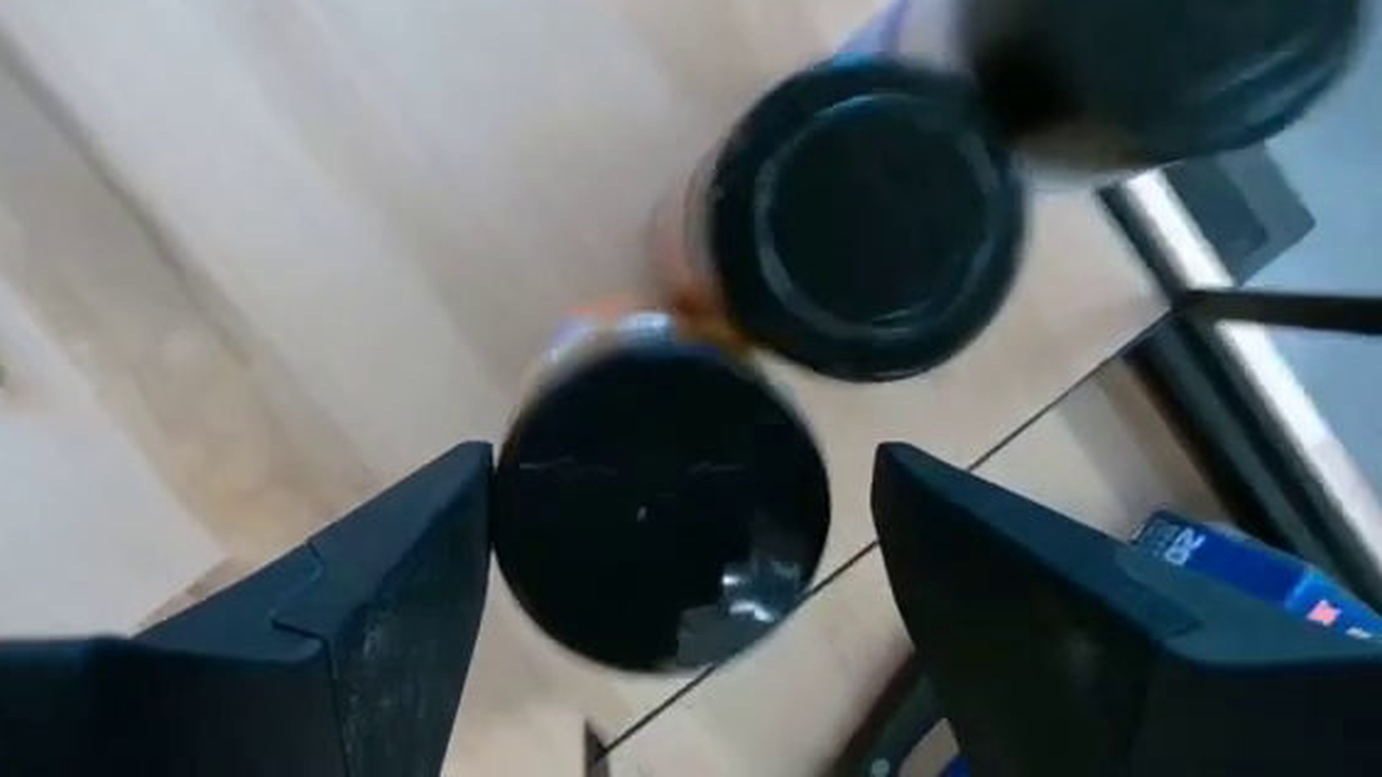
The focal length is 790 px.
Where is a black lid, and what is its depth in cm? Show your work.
Position in the image: (868, 199)
Endpoints: (867, 60), (867, 378)
Size in pixels = 378 − 60 = 318 px
Actual size ≈ 4.2 cm
Distance from the camera = focal length × actual size / size in pixels = 790 × 4.2 / 318 = 10.4 cm
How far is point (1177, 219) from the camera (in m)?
0.233
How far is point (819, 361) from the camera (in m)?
0.109
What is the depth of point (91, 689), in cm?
3.5
